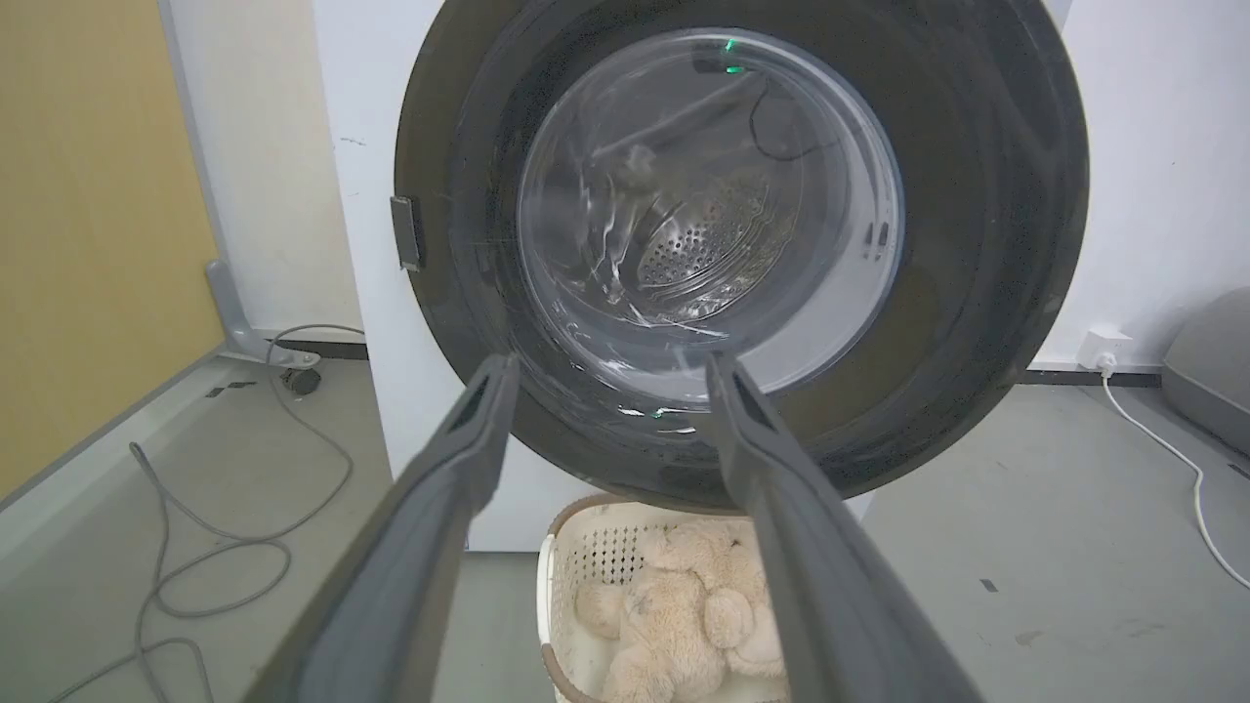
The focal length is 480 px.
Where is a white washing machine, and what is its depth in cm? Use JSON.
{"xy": [770, 182], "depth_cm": 46.2}
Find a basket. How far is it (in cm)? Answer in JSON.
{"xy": [601, 525], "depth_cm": 58.1}
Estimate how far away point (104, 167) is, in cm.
69.1
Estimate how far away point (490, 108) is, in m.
0.371
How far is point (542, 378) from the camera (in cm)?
48.1
